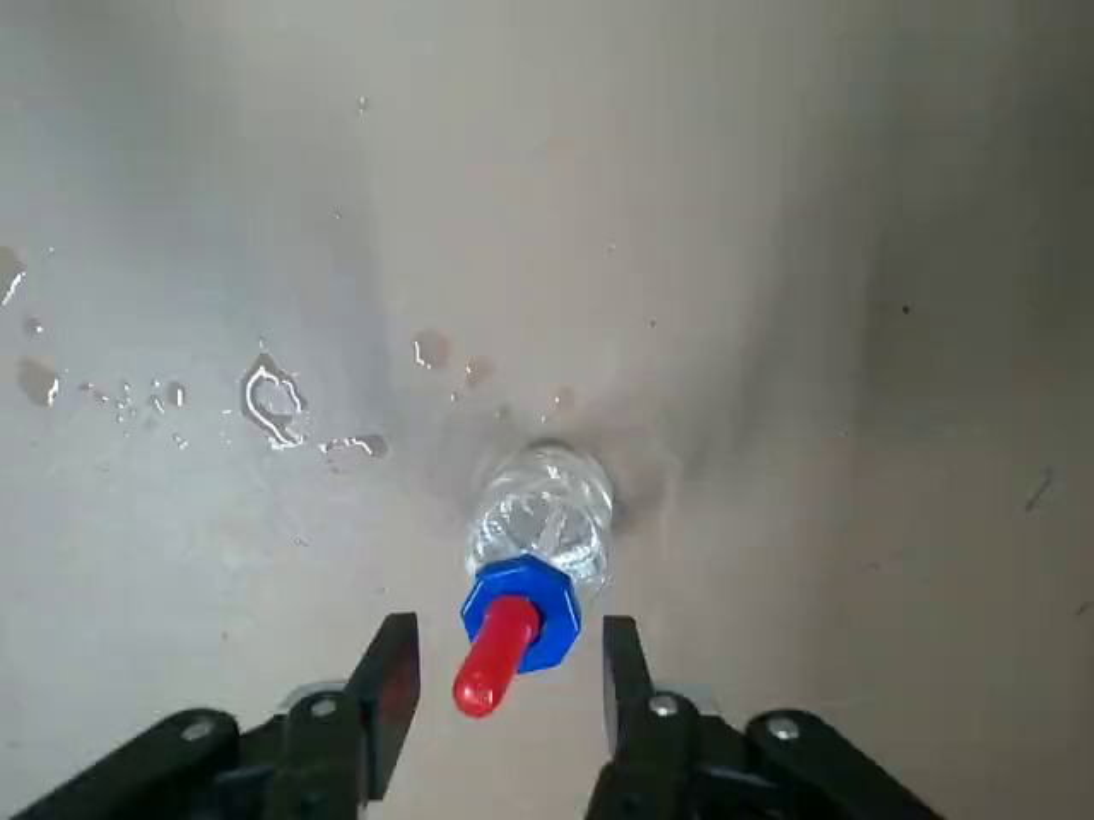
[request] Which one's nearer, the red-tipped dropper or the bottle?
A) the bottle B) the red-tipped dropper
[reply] B
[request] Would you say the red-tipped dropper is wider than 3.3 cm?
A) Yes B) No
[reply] B
